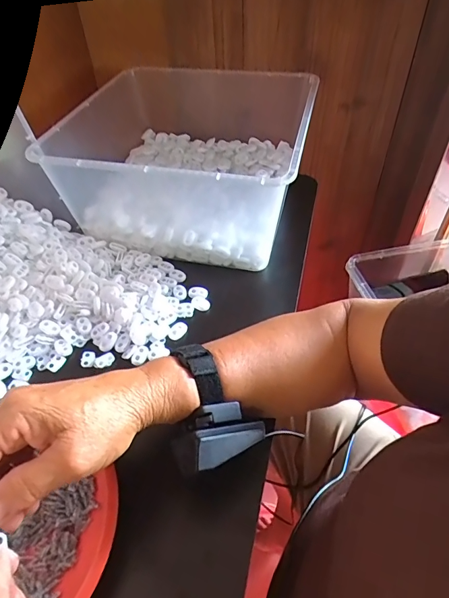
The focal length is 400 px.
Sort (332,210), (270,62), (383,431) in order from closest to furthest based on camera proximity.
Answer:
(383,431) → (270,62) → (332,210)

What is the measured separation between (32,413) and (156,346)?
0.624 feet

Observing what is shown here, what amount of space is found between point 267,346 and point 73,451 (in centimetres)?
16.7

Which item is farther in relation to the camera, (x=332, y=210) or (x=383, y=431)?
(x=332, y=210)

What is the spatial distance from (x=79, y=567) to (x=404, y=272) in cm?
70.8

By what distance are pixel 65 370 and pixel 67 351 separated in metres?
0.02

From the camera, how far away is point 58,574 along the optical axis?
0.28m

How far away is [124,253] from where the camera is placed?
51.5 cm

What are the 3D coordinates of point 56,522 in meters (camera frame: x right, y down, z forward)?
(-0.129, 0.172, 0.306)

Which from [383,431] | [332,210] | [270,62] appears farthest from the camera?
[332,210]

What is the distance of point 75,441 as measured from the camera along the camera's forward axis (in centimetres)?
23.7

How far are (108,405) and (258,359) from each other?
4.88 inches

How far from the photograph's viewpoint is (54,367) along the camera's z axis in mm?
411

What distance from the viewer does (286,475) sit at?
1.799 ft

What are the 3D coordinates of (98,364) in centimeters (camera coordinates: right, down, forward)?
(-13.0, 6.7, 40.8)

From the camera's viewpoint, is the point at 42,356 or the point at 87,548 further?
the point at 42,356

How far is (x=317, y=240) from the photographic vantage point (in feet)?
3.13

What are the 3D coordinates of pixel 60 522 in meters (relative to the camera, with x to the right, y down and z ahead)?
(-0.126, 0.172, 0.306)

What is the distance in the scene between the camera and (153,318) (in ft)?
1.46

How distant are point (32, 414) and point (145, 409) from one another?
0.07 meters

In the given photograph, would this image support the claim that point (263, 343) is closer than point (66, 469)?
No

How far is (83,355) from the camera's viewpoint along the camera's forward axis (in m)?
0.42

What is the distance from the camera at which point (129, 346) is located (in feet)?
1.38
